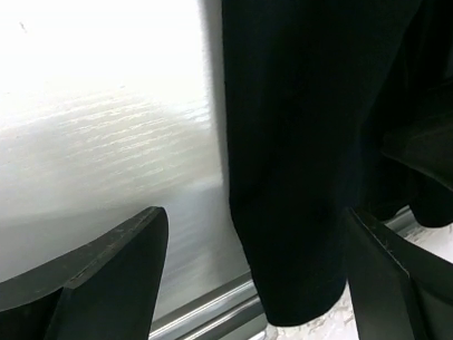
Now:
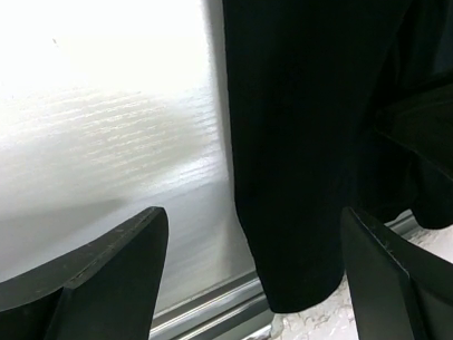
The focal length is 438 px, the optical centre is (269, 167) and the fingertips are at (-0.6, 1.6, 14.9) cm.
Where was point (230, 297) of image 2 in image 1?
[220, 302]
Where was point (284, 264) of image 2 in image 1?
[282, 274]
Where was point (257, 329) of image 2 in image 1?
[249, 337]
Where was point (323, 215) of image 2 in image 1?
[322, 218]
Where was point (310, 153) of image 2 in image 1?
[311, 152]
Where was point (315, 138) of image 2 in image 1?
[317, 136]
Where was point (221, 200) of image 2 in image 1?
[214, 204]
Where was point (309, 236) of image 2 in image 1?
[307, 241]
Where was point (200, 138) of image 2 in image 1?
[192, 137]
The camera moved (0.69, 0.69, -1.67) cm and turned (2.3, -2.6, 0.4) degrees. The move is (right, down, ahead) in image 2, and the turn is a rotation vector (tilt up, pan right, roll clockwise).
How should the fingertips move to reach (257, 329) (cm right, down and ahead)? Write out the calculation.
Match in image 1: (249, 337)
Lens distortion: small
With the camera's turn undone = (249, 337) rotated by (-2.3, 2.6, -0.4) degrees = (270, 357)
Disparity in y = 357 − 329 = 28 px
Pixels from centre = 357 − 167 = 190 px
Depth = (focal length × move down − pixels from centre × move ahead) ÷ disparity = (438 × 0.69 − 190 × (-1.67)) ÷ 28 = (302.22 − (-317.3)) ÷ 28 = 619.52 ÷ 28 = 22.1 cm
Right of the camera = (x − centre x) × depth ÷ focal length = (257 − 269) × 22.1 ÷ 438 = -0.6 cm
Down from the camera = (y − centre y) × depth ÷ focal length = (329 − 167) × 22.1 ÷ 438 = 8.2 cm
From the fingertips = (right, down, depth) − fingertips = (-0.6, 8.2, 22.1) − (-0.6, 1.6, 14.9) = (0.0, 6.6, 7.2) cm
Between the fingers? no
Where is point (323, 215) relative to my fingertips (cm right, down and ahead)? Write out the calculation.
Match in image 1: (322, 218)
Lens distortion: small
With the camera's turn undone = (322, 218) rotated by (-2.3, 2.6, -0.4) degrees = (343, 236)
Disparity in y = 236 − 215 = 21 px
Pixels from centre = 236 − 167 = 69 px
Depth = (focal length × move down − pixels from centre × move ahead) ÷ disparity = (438 × 0.69 − 69 × (-1.67)) ÷ 21 = (302.22 − (-115.23)) ÷ 21 = 417.45 ÷ 21 = 19.9 cm
Right of the camera = (x − centre x) × depth ÷ focal length = (323 − 269) × 19.9 ÷ 438 = 2.5 cm
Down from the camera = (y − centre y) × depth ÷ focal length = (215 − 167) × 19.9 ÷ 438 = 2.2 cm
From the fingertips = (right, down, depth) − fingertips = (2.5, 2.2, 19.9) − (-0.6, 1.6, 14.9) = (3.1, 0.6, 5.0) cm
Between the fingers? no
